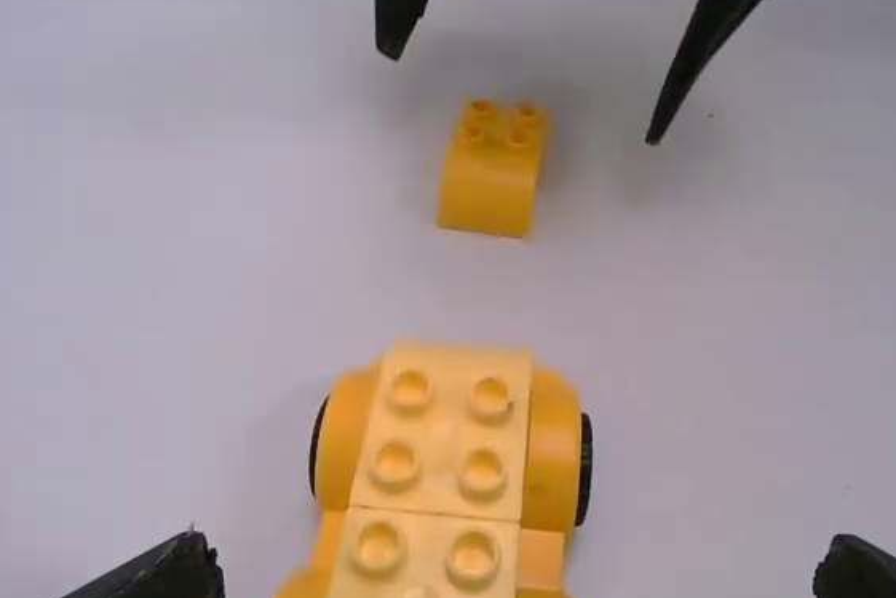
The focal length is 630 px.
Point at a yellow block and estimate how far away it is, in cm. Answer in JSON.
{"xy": [494, 154], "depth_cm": 20.4}
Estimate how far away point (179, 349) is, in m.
0.178
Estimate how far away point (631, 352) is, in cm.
18.5
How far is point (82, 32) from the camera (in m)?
0.282
